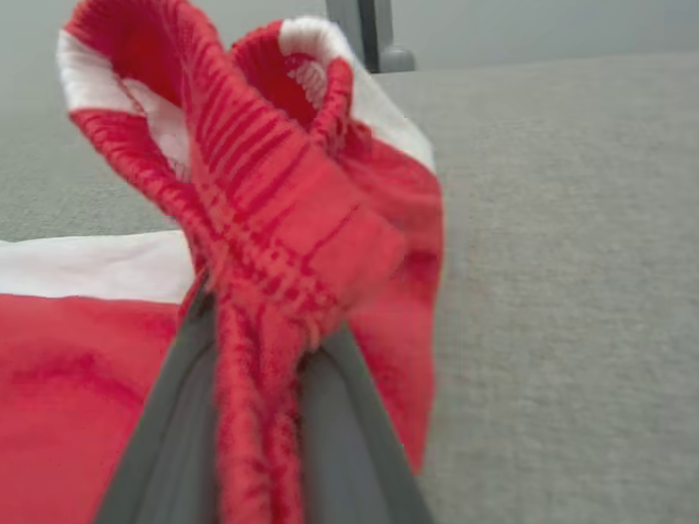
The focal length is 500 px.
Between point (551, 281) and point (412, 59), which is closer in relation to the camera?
point (551, 281)

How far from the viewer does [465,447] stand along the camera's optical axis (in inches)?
5.58

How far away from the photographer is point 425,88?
282 mm

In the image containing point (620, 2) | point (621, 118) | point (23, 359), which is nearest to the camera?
point (23, 359)

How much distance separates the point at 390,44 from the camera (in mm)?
568

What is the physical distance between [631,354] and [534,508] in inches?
2.11

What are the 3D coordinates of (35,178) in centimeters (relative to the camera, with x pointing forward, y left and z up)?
(26.3, 18.3, 4.8)

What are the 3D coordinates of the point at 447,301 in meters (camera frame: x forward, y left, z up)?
(0.173, -0.031, -0.013)

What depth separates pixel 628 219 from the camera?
18.9 cm

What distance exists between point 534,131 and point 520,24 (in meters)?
0.372

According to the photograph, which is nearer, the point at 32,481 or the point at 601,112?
the point at 32,481

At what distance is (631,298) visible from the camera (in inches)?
6.58

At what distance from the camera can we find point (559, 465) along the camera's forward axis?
0.449 feet

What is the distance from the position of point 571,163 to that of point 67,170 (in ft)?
0.844

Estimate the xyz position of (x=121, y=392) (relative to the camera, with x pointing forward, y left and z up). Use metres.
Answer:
(0.153, 0.073, -0.042)

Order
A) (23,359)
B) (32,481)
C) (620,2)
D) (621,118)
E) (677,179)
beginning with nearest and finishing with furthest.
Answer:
1. (32,481)
2. (23,359)
3. (677,179)
4. (621,118)
5. (620,2)

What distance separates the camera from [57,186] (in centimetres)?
25.3

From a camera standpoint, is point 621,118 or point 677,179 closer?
point 677,179

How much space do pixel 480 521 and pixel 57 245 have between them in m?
0.192

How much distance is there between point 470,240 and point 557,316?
0.040 m

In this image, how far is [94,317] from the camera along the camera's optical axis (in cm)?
17.2

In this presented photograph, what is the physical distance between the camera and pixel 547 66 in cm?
28.5

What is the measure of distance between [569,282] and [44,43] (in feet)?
2.269
